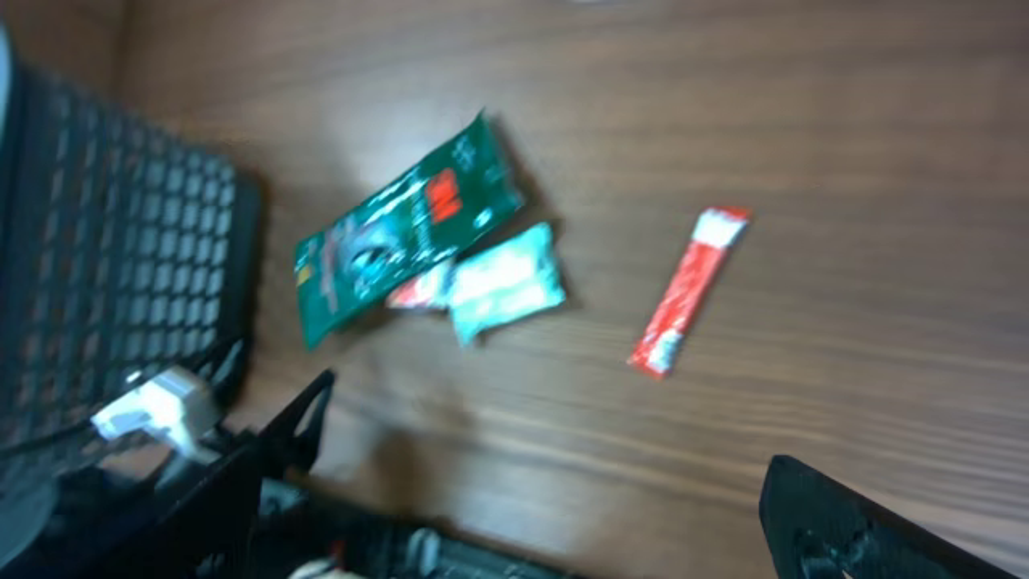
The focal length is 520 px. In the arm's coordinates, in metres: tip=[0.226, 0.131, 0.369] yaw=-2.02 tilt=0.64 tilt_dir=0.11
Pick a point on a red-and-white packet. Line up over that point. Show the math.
Red-and-white packet: pixel (724, 219)
Spot straight below the gripper: (676, 372)
Offset right in the image ≈ 0.043 m
Offset up in the image ≈ 0.130 m
Image right, in the arm's axes = (cos(yaw), sin(yaw)) = (cos(-2.02), sin(-2.02)) = (-0.434, -0.901)
Image up, in the arm's axes = (-sin(yaw), cos(yaw)) = (0.901, -0.434)
Move = offset right × image right + offset up × image up = 0.043 × (-0.434, -0.901) + 0.130 × (0.901, -0.434) = (0.098, -0.095) m
Target = tip + move = (0.226, 0.131) + (0.098, -0.095) = (0.324, 0.036) m
Distance to move = √(0.098² + (-0.095)²) = 0.136 m
Lined up to begin with (within 0.02 m)? 0.136 ≥ 0.02, so no
